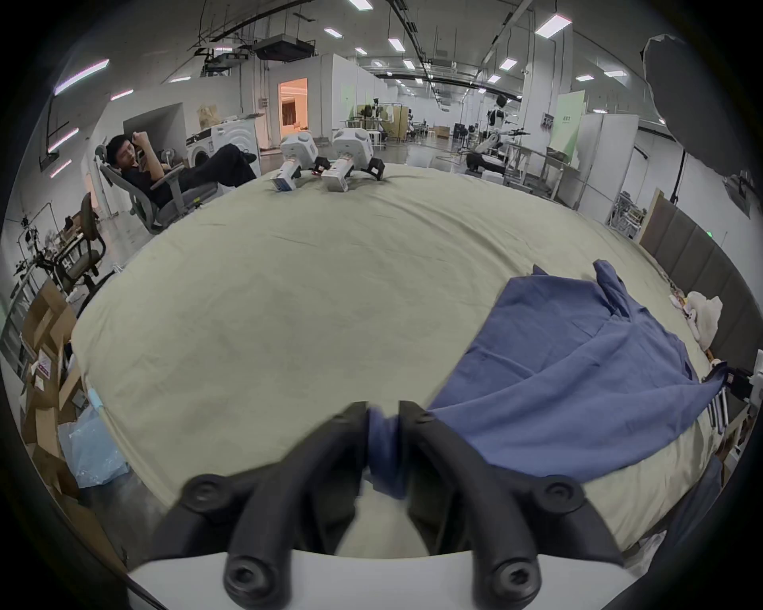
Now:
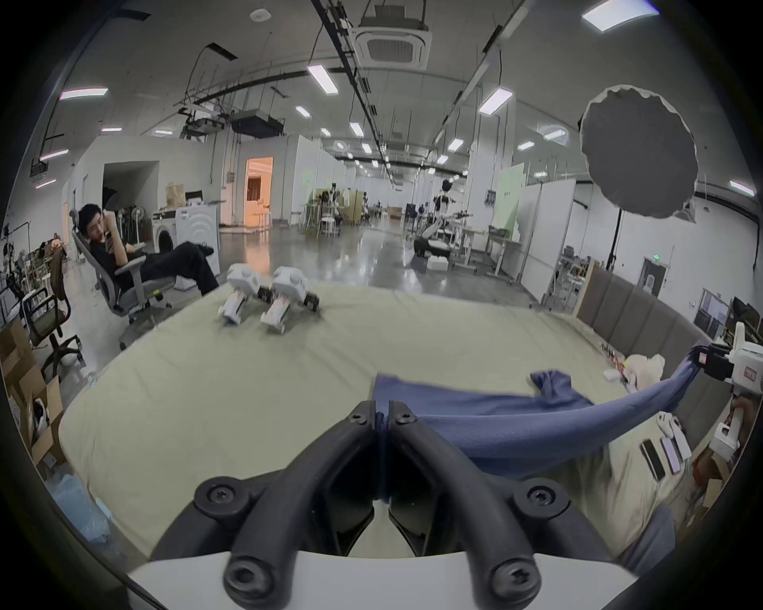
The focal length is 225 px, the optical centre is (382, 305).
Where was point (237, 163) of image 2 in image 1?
[268, 89]
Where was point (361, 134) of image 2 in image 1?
[402, 49]
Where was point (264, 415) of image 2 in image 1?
[330, 245]
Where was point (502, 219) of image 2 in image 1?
[561, 142]
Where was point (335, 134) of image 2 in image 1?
[372, 53]
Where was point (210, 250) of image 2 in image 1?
[252, 157]
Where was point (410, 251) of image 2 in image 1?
[462, 165]
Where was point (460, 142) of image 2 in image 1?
[513, 62]
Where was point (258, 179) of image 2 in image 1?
[292, 103]
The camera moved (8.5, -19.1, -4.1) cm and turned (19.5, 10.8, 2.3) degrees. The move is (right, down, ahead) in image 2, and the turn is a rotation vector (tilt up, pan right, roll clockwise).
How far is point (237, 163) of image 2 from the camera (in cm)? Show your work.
In image 1: (268, 89)
Lens distortion: too large to triangulate
Depth by eye: about 523.3 cm
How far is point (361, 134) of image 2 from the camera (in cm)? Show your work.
In image 1: (402, 49)
Lens distortion: too large to triangulate
Depth by eye: about 588.9 cm
